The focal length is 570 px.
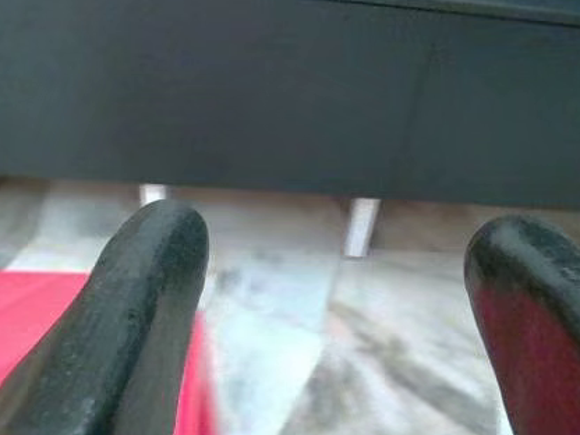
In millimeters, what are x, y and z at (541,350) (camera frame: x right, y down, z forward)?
(34, 18, 75)

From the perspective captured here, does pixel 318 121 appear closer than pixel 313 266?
Yes

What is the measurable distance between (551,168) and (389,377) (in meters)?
0.441

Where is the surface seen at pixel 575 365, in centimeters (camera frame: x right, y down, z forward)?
(3.4, 1.8, 6.6)

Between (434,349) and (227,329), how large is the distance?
36.8 cm

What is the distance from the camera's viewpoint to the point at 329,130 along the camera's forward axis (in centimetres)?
87.7

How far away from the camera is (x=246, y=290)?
1.075m

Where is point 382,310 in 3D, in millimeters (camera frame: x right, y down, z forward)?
(174, 174, 1062)

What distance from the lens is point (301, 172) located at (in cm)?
92.2

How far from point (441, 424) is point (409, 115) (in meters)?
0.489

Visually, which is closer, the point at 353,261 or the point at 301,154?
the point at 301,154

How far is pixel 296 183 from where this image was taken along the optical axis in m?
0.935

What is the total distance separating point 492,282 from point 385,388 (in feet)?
2.935

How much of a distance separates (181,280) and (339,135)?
0.815m

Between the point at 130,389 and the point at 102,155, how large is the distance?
0.886 metres

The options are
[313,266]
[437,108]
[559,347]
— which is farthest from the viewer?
[313,266]

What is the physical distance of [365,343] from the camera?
3.289ft

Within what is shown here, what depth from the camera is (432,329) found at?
1.036 metres

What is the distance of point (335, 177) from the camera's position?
931 millimetres

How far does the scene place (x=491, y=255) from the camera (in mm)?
92

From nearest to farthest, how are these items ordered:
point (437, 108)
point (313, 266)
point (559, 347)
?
point (559, 347), point (437, 108), point (313, 266)

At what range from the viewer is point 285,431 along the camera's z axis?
86.5cm
